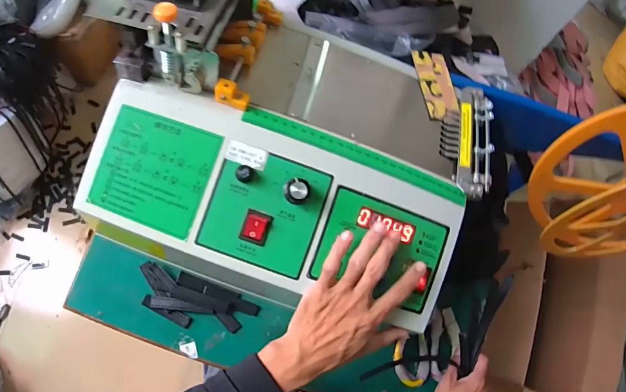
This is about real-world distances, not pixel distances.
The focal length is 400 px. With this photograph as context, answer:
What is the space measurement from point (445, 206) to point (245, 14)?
1.025ft

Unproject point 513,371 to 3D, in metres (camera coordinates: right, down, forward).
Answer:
(0.470, 0.369, 0.738)

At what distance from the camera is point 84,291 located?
1.429 ft

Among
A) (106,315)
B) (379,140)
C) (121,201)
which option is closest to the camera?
(121,201)

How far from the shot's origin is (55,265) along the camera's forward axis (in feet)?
3.334

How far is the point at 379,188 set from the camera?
40.7 centimetres

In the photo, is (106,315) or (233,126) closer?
(233,126)

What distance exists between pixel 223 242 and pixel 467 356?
0.363 metres

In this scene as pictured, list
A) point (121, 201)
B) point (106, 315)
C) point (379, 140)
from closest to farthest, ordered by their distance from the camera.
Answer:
point (121, 201) → point (106, 315) → point (379, 140)

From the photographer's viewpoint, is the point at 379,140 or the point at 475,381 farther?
the point at 379,140

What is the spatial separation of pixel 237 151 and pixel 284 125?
0.180ft

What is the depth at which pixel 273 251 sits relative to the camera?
15.27 inches

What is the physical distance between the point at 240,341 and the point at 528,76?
1.073 m

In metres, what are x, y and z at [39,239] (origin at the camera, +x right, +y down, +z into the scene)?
(-0.856, 0.141, 1.033)

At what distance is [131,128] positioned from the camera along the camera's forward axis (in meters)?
0.370

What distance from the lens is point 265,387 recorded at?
34.8cm

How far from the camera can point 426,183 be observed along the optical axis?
41.8 cm

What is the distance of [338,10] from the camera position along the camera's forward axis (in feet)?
1.855

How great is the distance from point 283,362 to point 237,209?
15.6 centimetres

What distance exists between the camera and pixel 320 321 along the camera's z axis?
0.366 metres

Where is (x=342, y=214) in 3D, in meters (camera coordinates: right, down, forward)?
(0.030, 0.018, 0.401)

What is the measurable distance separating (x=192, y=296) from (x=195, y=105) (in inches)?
9.40
